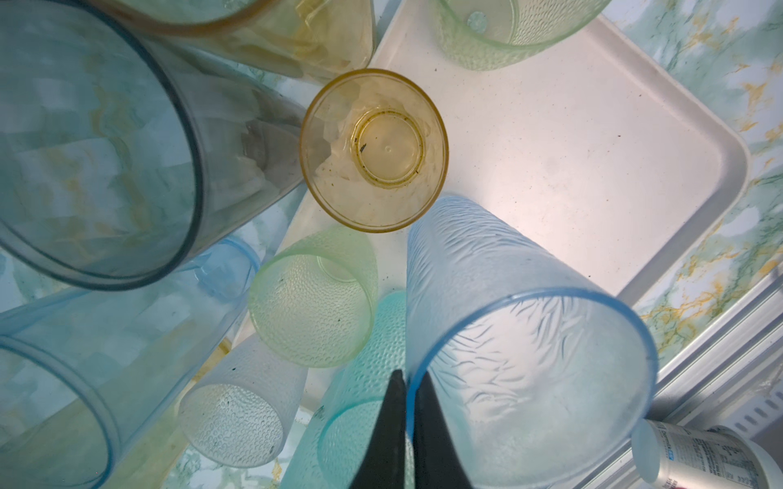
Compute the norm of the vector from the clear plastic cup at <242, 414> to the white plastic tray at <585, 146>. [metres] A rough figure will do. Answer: 0.30
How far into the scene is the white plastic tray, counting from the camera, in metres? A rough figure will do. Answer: 0.20
